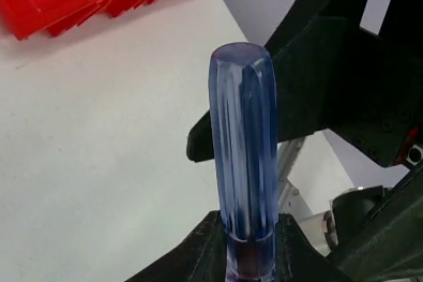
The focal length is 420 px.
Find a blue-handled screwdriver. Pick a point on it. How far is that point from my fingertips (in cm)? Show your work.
Where the fingertips would meet: pixel (249, 222), depth ≈ 14.9 cm
Blue-handled screwdriver: pixel (242, 160), depth ≈ 11.4 cm
Ahead = object depth - fingertip depth = 11.4 - 14.9 = -3.5 cm
Right of the fingertips ≈ -0.1 cm
Down from the fingertips ≈ -2.1 cm
Straight-line distance = sqrt(ahead^2 + right^2 + down^2) = sqrt((-3.5)^2 + (-0.1)^2 + (-2.1)^2) = 4.1 cm
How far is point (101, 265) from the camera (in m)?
0.35
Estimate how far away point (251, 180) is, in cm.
11.7
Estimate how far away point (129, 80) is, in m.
0.45
